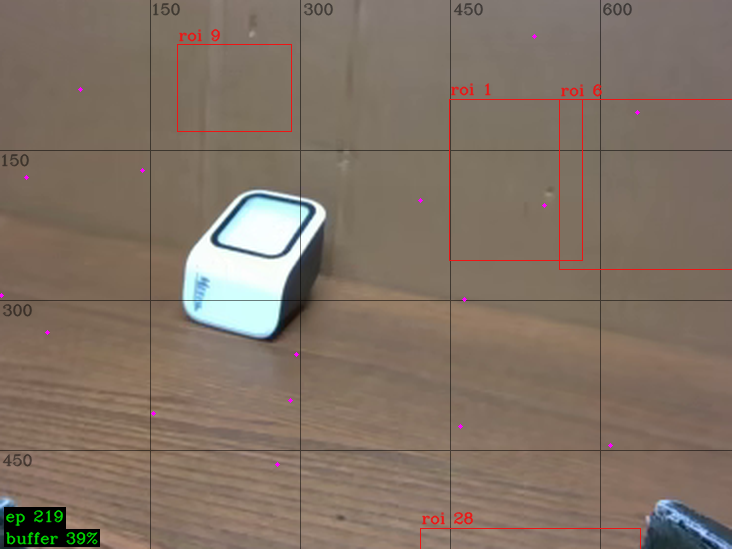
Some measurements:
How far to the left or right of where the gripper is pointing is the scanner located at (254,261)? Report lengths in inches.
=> 2.5 to the left
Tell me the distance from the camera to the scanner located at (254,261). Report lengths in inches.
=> 20.4
